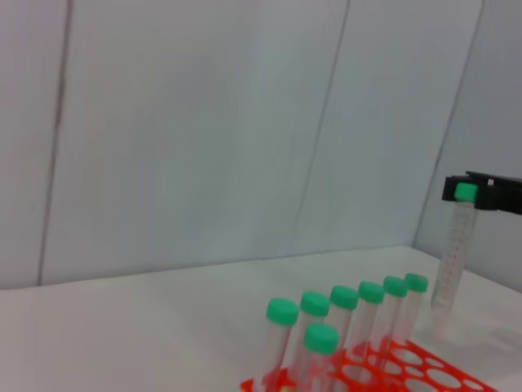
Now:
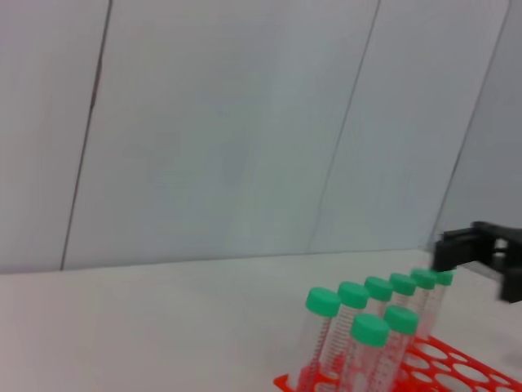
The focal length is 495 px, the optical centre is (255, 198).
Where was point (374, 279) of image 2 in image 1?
[341, 288]
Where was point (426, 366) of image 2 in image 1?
[399, 371]
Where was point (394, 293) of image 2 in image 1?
[360, 301]
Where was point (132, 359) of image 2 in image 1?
[105, 377]
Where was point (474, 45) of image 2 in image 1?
[453, 41]
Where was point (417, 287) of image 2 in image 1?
[387, 295]
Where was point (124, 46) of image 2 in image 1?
[91, 60]
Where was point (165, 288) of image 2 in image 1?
[144, 299]
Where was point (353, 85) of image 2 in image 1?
[330, 87]
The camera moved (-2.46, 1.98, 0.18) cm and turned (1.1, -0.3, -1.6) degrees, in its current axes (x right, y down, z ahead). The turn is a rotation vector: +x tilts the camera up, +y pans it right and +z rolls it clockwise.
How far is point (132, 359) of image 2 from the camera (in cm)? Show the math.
Same point in image 1: (105, 377)
Lens distortion: small
Corrected for the turn = (105, 377) rotated by (-1.1, 0.3, 1.6) degrees = (102, 383)
Shift in x = 102 − 132 = -30 px
Pixels from centre = 102 − 255 = -153 px
Depth = (focal length × move right − pixels from centre × move ahead) ÷ shift = (495 × (-2.46) − (-153) × 0.18) ÷ (-30) = (-1217.7 − (-27.54)) ÷ (-30) = -1190.16 ÷ (-30) = 39.7 cm
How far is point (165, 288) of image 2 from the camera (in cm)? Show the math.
Same point in image 1: (144, 299)
Lens distortion: small
Corrected for the turn = (144, 299) rotated by (-1.1, 0.3, 1.6) degrees = (143, 306)
Shift in x = 143 − 165 = -22 px
Pixels from centre = 143 − 255 = -112 px
Depth = (focal length × move right − pixels from centre × move ahead) ÷ shift = (495 × (-2.46) − (-112) × 0.18) ÷ (-22) = (-1217.7 − (-20.16)) ÷ (-22) = -1197.54 ÷ (-22) = 54.4 cm
